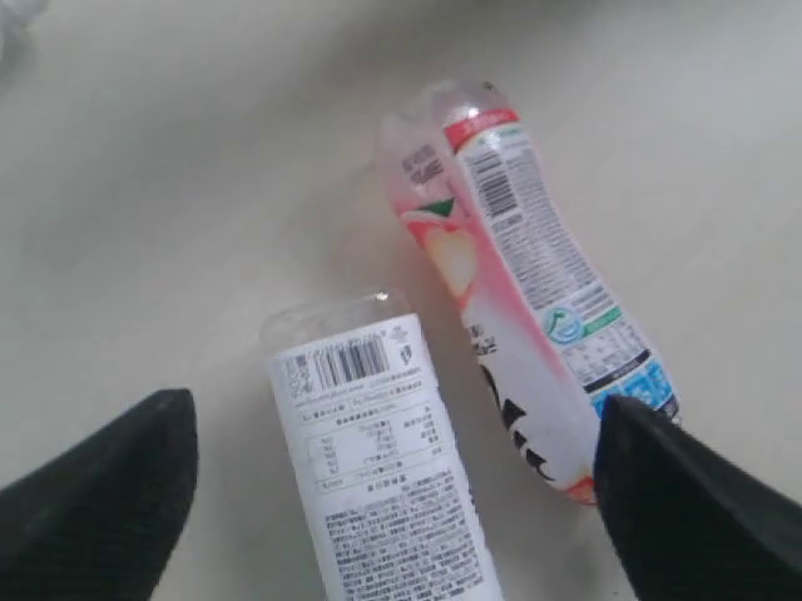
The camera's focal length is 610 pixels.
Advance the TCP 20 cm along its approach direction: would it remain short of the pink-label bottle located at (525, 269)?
no
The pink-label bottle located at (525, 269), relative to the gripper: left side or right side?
right
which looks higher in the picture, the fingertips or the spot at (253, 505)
the fingertips
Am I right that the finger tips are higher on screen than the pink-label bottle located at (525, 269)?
no
